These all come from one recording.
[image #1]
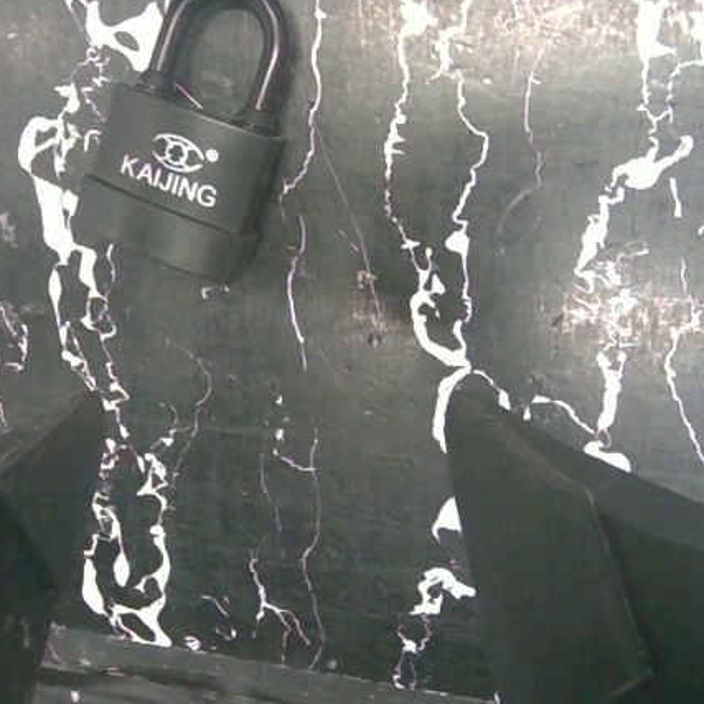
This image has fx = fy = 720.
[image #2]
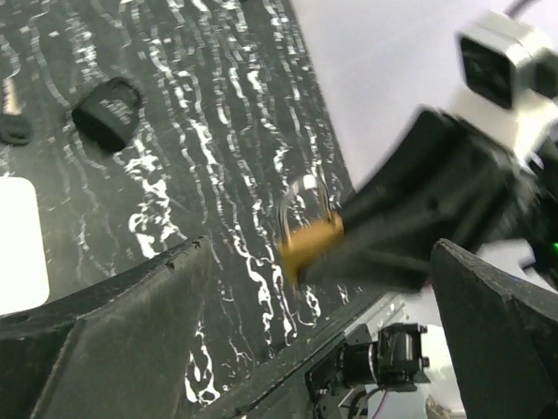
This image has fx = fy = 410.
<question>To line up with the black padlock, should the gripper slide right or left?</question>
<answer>left</answer>
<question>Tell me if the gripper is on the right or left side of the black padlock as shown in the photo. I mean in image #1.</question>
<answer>right</answer>
